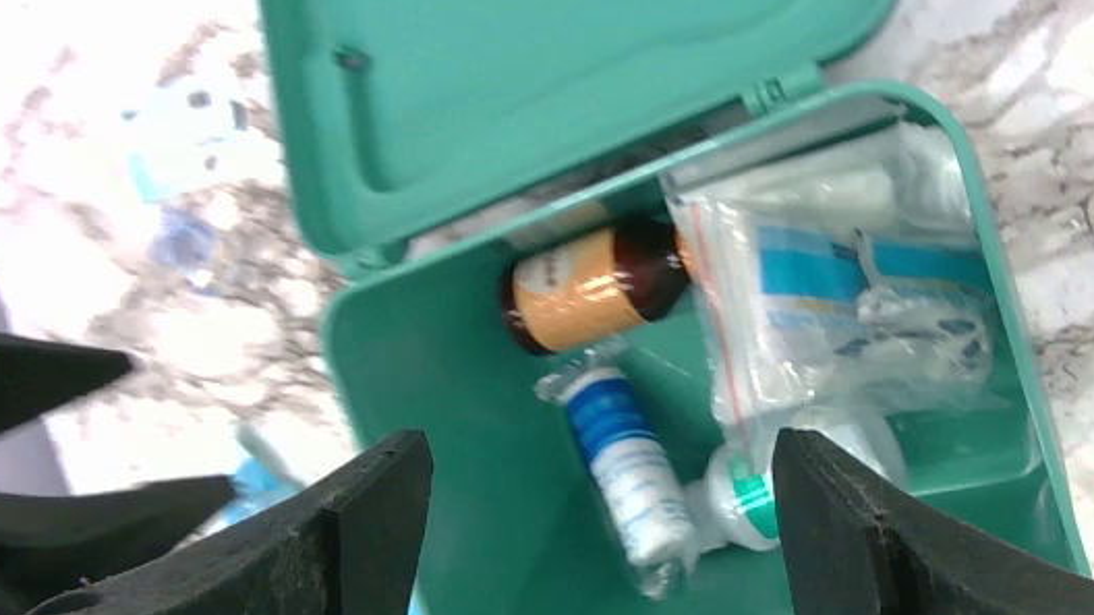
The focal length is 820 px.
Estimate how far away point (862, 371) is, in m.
0.278
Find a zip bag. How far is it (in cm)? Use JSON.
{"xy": [831, 288], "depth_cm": 26.8}
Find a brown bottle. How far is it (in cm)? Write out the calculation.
Location: (587, 284)
Edge pixels: (576, 238), (612, 333)
Size in the image = sqrt((612 - 576)^2 + (333 - 238)^2) = 102 px
Real size: about 4.1 cm
Depth = focal length * real size / size in the image = 820 * 4.1 / 102 = 33.0 cm
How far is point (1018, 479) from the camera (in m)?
0.314
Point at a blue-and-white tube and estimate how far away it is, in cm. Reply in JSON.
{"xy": [624, 469], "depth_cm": 32.6}
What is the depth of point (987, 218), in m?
0.192
